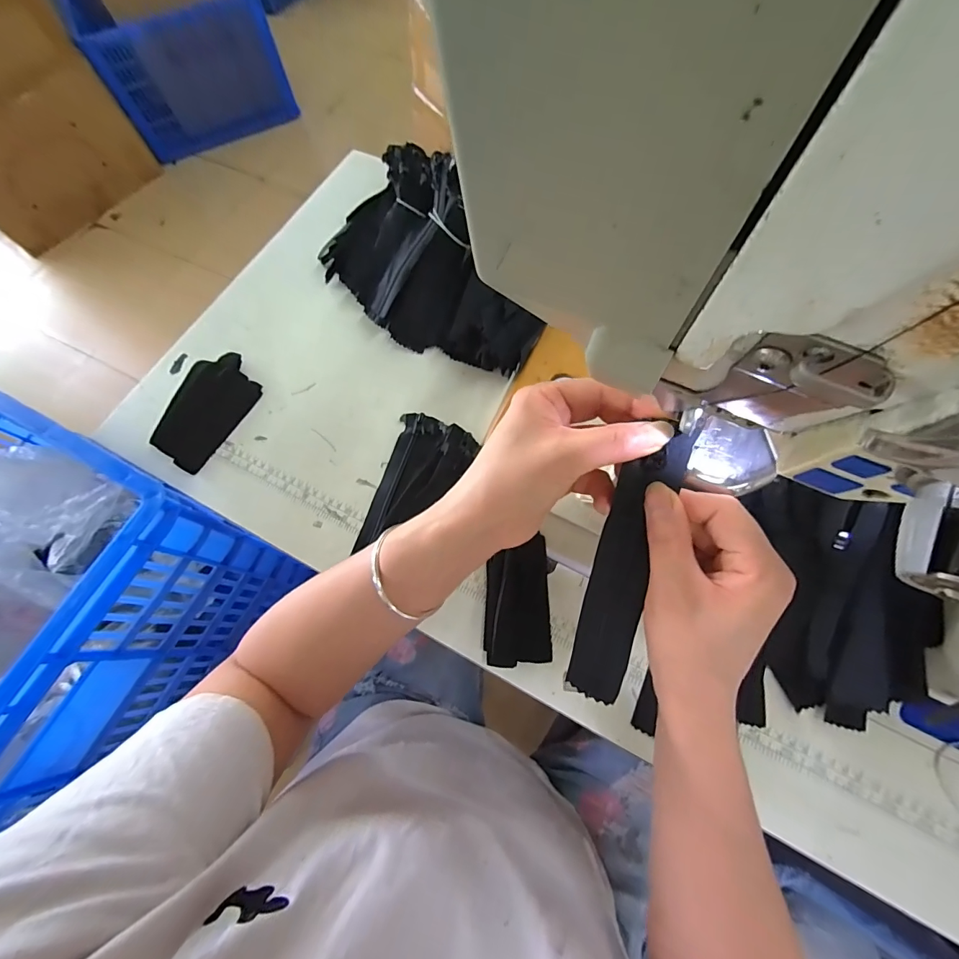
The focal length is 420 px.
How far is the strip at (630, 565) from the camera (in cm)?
24.5
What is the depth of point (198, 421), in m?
0.478
